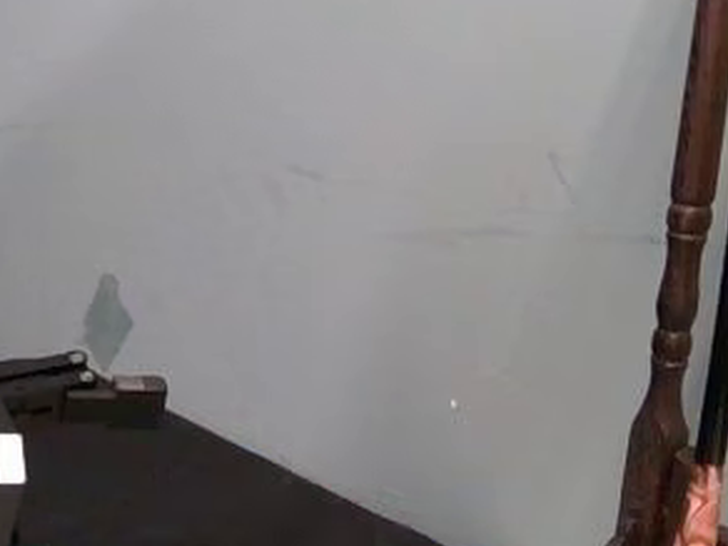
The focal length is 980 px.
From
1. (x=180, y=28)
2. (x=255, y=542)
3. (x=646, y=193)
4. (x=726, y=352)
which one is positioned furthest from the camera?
(x=180, y=28)

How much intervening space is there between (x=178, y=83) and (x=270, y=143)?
0.095 metres

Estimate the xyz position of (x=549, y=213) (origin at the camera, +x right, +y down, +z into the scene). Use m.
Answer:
(0.087, -0.028, 0.472)

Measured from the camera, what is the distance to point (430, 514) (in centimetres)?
53.9

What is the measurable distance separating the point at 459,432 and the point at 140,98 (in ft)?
1.061

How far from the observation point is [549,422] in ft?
1.596

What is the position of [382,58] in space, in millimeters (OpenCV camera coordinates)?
(9, -114, 527)

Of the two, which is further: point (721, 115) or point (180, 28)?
point (180, 28)

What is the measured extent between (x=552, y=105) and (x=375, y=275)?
0.452ft

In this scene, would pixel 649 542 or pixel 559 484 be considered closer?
pixel 649 542

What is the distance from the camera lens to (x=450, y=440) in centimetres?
52.7

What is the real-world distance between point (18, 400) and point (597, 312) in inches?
10.74

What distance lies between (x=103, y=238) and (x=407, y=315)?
0.289m

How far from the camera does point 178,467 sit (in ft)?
1.826

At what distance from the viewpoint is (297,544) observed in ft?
1.619

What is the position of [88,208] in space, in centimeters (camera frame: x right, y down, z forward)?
(-20.8, -4.9, 72.8)

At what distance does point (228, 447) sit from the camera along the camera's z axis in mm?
591

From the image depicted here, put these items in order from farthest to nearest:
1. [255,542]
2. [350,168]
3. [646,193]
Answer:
[350,168] → [255,542] → [646,193]

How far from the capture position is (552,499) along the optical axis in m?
0.489

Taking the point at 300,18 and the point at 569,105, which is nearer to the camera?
the point at 569,105

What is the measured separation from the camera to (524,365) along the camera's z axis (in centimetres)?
49.2

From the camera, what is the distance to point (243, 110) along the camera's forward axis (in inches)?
23.66

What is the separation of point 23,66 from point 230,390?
1.060 ft
